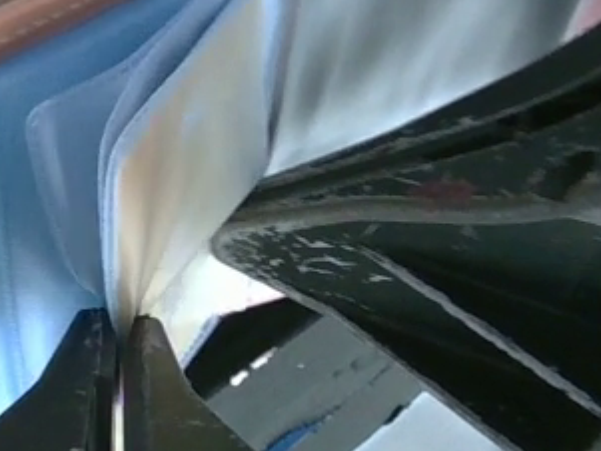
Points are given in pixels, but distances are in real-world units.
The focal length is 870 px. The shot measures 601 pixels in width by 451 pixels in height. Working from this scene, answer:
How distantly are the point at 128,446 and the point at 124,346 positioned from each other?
3.9 centimetres

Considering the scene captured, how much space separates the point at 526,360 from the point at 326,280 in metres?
0.040

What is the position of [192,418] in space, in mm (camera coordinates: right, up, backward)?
(-12, -22, -96)

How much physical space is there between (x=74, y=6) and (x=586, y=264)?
87 millimetres

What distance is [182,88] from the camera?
135 millimetres

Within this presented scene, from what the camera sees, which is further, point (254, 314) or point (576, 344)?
point (254, 314)

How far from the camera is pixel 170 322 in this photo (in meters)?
0.180

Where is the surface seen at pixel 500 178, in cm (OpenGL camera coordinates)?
(2.8, 0.7, -13.6)

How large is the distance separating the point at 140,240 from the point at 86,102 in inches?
1.02

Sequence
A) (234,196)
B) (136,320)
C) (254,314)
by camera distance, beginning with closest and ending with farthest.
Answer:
(136,320) < (234,196) < (254,314)

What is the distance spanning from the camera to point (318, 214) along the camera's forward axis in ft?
0.523

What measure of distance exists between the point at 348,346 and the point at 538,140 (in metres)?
0.170

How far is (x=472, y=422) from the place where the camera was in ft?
0.551

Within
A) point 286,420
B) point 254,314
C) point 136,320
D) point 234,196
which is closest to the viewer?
point 136,320

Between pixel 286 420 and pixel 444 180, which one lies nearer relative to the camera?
pixel 444 180

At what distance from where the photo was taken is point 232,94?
150 mm

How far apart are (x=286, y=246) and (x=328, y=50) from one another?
1.48 inches

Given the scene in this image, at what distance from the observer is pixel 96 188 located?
132 mm

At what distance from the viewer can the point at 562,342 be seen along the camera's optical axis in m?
0.152

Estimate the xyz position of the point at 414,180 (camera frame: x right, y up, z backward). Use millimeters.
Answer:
(18, 7, -148)

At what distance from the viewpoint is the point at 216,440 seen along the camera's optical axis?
3.55 inches

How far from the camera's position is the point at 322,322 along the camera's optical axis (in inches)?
10.62

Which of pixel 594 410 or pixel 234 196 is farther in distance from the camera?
pixel 234 196
